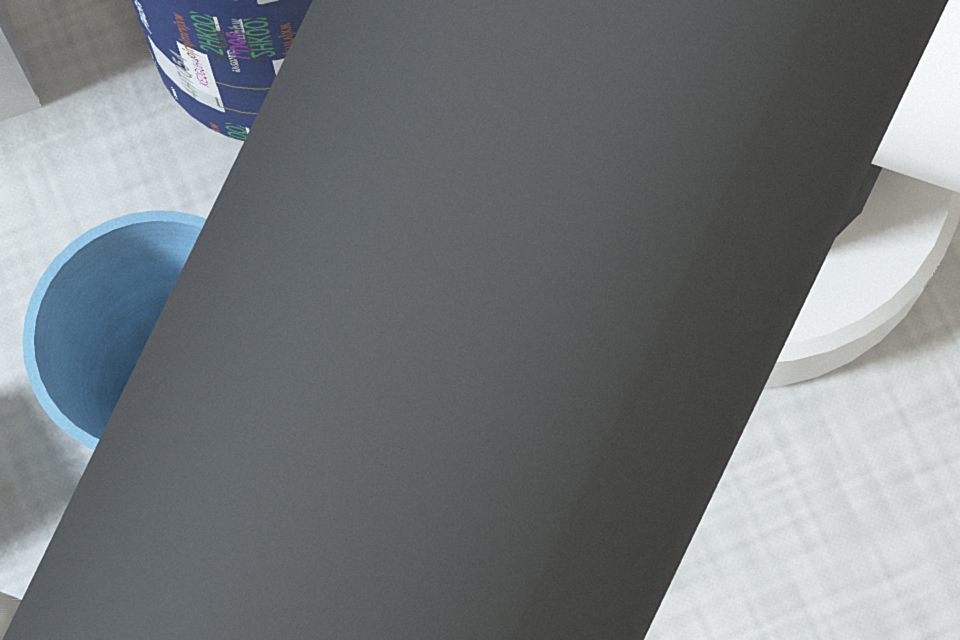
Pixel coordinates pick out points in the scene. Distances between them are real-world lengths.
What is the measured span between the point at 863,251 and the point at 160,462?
1.269ft

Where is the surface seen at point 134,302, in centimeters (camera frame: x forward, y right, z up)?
(58.9, -9.8, 0.5)

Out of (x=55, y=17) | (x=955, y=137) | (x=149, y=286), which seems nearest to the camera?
(x=955, y=137)

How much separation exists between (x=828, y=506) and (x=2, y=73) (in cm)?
28.1

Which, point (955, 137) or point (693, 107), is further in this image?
point (955, 137)

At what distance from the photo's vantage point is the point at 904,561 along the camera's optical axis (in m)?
0.61

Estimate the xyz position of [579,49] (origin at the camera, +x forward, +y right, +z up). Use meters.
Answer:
(0.242, 0.012, 0.031)

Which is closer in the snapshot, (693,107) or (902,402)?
(693,107)

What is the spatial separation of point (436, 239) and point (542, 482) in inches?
1.22

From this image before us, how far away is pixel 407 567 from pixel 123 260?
34.2cm

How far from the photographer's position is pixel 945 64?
439 mm

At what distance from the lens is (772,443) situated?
24.53 inches

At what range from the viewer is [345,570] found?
0.24 meters

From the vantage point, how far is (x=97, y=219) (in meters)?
0.65

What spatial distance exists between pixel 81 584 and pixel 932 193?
16.01 inches

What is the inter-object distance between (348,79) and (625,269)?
4.1 cm

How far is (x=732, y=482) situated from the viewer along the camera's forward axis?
61.9 cm

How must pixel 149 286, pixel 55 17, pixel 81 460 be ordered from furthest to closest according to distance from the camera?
1. pixel 55 17
2. pixel 81 460
3. pixel 149 286

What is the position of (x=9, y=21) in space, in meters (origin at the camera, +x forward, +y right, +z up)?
(0.656, -0.149, 0.094)

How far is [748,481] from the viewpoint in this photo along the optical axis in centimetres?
61.9

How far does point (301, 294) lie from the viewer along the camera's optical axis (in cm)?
24.6

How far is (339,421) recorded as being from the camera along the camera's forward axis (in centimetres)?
24.1

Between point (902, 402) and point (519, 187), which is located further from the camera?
point (902, 402)
